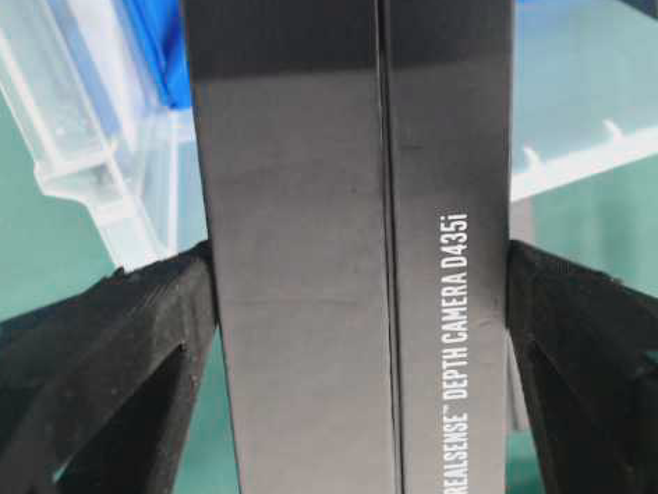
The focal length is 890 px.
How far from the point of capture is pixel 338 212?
0.498ft

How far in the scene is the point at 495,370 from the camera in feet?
0.535

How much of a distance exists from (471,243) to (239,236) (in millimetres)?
40

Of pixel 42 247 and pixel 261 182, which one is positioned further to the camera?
pixel 42 247

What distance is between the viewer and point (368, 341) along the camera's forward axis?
16.0 centimetres

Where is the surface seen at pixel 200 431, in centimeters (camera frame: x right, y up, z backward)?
(-7.7, -11.0, -53.2)

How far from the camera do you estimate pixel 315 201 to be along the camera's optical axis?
0.495ft

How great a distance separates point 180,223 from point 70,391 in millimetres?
236

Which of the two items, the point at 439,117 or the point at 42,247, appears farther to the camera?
the point at 42,247

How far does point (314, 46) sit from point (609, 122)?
0.209 m

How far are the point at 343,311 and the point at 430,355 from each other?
0.018 metres

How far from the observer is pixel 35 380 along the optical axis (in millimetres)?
99

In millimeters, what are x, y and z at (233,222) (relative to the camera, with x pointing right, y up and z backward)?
(-16, 4, -152)

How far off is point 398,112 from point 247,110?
0.025 meters

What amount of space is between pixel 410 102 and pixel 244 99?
0.027 metres

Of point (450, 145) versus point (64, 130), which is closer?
point (450, 145)

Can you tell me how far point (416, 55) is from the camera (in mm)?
142

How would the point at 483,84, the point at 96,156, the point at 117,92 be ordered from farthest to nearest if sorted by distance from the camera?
the point at 117,92 → the point at 96,156 → the point at 483,84

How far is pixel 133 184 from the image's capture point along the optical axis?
0.294 meters

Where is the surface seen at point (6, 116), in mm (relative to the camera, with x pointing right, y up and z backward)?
(-154, 62, -425)

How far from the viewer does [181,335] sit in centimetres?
14.4

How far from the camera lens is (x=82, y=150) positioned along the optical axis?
0.282 metres

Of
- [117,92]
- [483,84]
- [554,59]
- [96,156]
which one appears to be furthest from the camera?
[554,59]
